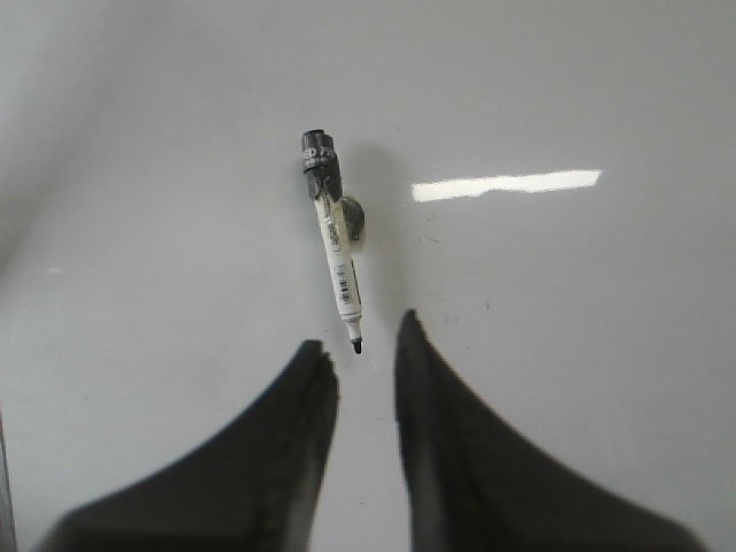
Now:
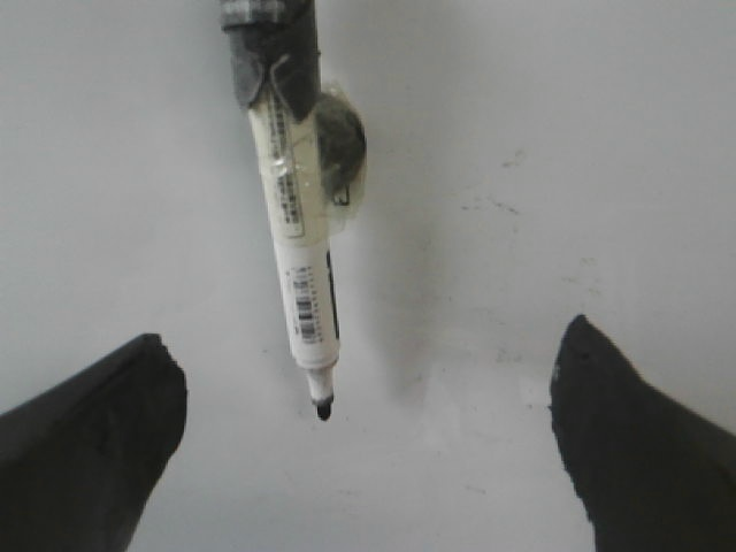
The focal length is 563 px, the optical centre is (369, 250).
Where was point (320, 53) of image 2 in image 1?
[341, 178]
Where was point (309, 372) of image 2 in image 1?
[348, 321]
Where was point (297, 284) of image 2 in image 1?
[339, 273]
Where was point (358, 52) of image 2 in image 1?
[357, 178]
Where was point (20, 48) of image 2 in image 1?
[214, 193]
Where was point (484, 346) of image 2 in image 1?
[436, 315]
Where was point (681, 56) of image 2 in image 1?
[494, 165]
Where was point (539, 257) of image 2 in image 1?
[454, 262]
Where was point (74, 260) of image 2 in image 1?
[229, 289]
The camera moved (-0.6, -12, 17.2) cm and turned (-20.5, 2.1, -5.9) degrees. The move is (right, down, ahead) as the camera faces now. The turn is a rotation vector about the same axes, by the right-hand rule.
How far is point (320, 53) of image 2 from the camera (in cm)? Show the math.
Same point in image 1: (341, 178)
Lens distortion: small
Corrected for the turn = (341, 178) rotated by (20.5, -2.1, 5.9) degrees = (335, -51)
Shift in y = -51 - 53 = -104 px
Pixels from centre = -51 - 250 = -301 px
Depth = (focal length * move down - pixels from centre * move ahead) / shift = (563 * (-12) - (-301) * 17.2) / (-104) = (-6756 - (-5177.2)) / (-104) = -1578.8 / (-104) = 15.2 cm
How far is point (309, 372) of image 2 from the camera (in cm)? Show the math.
Same point in image 1: (348, 321)
Lens distortion: small
Corrected for the turn = (348, 321) rotated by (20.5, -2.1, 5.9) degrees = (330, 113)
Shift in y = 113 - 372 = -259 px
Pixels from centre = 113 - 250 = -137 px
Depth = (focal length * move down - pixels from centre * move ahead) / shift = (563 * (-12) - (-137) * 17.2) / (-259) = (-6756 - (-2356.4)) / (-259) = -4399.6 / (-259) = 17.0 cm
